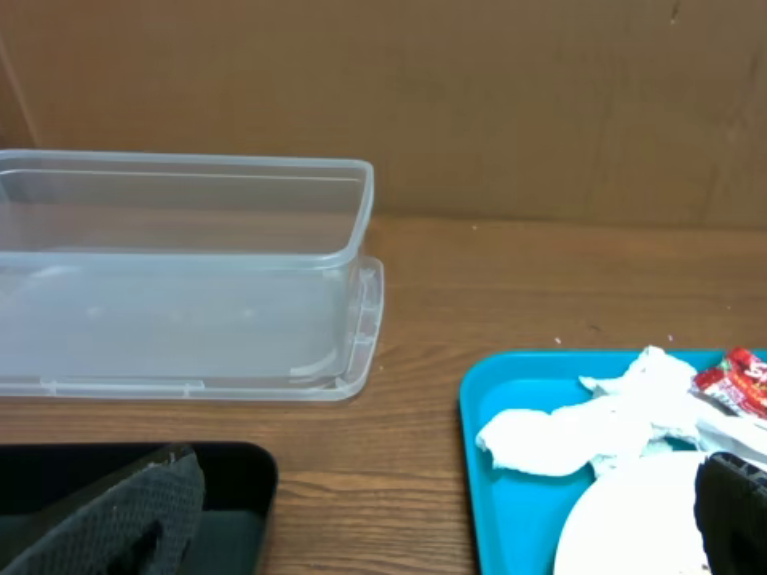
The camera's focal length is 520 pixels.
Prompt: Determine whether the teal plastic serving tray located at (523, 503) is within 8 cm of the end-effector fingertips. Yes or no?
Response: no

